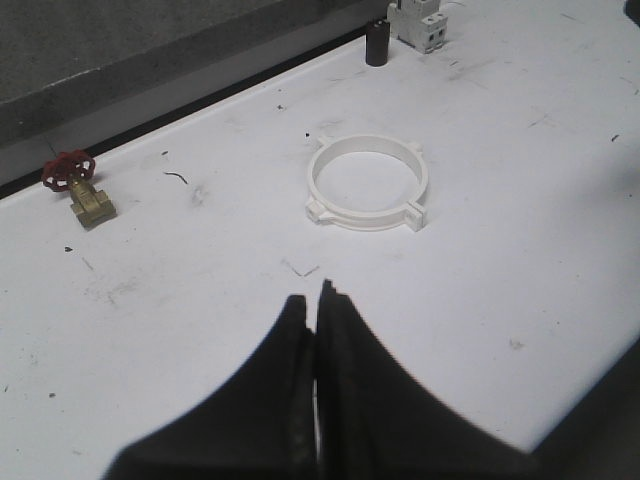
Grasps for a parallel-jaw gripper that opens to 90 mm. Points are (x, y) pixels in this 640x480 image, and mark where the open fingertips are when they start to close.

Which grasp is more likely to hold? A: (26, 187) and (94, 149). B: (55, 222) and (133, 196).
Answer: B

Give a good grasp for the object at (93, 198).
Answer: [[50, 223], [122, 188]]

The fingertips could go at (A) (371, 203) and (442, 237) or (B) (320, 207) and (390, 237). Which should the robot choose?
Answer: A

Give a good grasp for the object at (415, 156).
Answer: [[407, 184], [438, 185]]

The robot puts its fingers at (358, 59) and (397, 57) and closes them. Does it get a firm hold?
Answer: No

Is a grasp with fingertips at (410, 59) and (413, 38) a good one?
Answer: No

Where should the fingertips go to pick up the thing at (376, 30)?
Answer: [[358, 46], [396, 45]]

